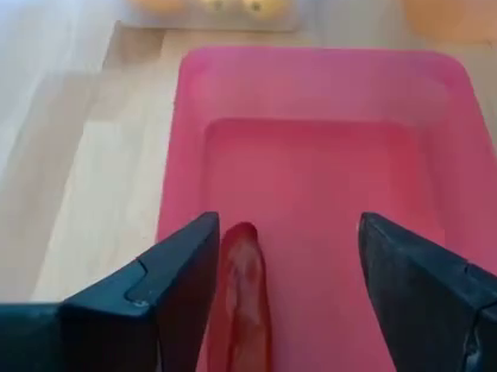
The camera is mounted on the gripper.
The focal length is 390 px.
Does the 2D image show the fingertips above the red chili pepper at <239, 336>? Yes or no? yes
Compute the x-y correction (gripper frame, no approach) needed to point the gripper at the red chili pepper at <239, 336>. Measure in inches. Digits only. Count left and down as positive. (+0.8, +3.8)
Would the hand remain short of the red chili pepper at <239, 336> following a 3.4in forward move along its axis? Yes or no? no
